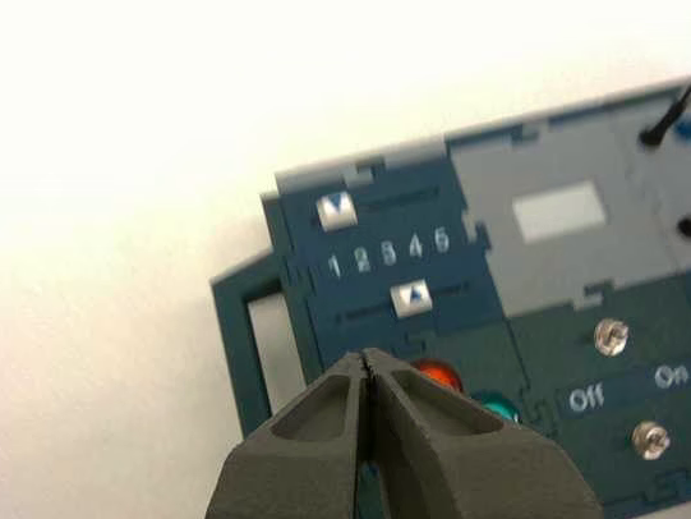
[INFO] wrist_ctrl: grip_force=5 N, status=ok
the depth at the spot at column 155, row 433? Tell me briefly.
355 millimetres or so.
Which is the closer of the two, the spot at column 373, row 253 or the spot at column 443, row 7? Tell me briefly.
The spot at column 373, row 253 is nearer the lens.
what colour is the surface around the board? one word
White
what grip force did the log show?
5 N
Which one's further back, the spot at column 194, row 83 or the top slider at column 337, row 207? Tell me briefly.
It would be the spot at column 194, row 83.
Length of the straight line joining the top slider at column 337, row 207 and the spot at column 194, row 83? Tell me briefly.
Straight line: 201 millimetres.
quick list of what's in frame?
A task board with two sliders, red and green round buttons, two metal toggle switches, a small blank light panel, black plugs or cable ends at the right edge, and the gripper fingers.
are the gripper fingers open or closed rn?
The gripper fingers look closed, with their tips together.
